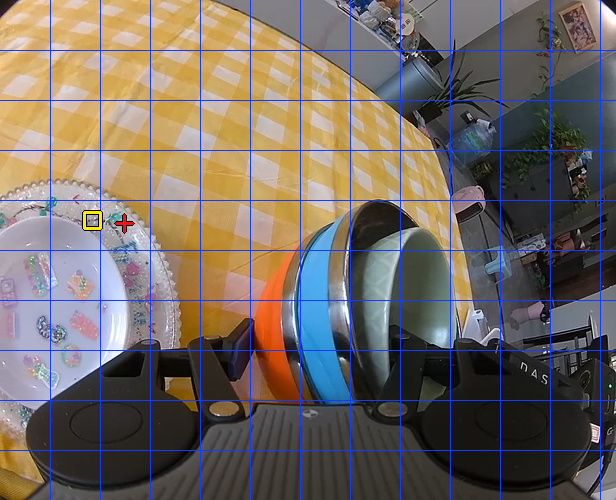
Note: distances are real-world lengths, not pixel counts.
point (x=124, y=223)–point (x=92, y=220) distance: 22 millimeters
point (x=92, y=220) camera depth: 132 millimeters
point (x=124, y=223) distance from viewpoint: 142 millimeters
